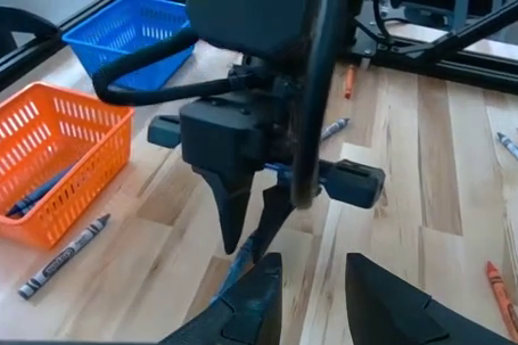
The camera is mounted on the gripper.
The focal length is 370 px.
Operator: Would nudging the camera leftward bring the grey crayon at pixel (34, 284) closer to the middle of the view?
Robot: Yes.
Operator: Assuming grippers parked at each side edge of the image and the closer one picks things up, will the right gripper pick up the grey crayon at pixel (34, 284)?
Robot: No.
